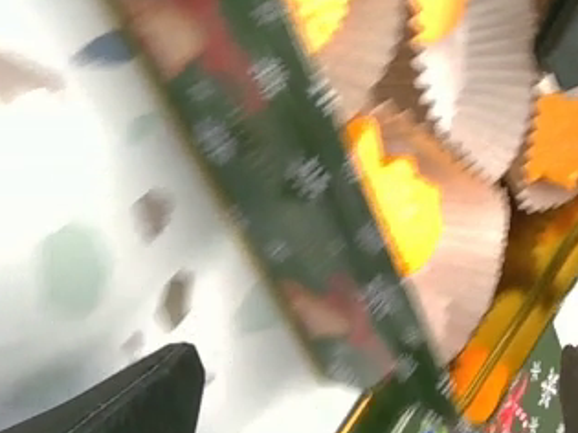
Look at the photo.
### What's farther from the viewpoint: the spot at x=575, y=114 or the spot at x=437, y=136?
spot at x=575, y=114

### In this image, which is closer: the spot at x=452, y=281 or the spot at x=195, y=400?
spot at x=195, y=400

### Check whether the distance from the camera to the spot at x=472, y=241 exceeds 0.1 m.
Yes.

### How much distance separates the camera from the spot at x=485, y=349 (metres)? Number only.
0.210

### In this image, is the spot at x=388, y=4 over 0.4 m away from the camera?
No.

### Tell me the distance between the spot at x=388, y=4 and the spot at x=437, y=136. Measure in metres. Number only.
0.039

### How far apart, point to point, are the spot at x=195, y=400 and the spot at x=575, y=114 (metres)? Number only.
0.175

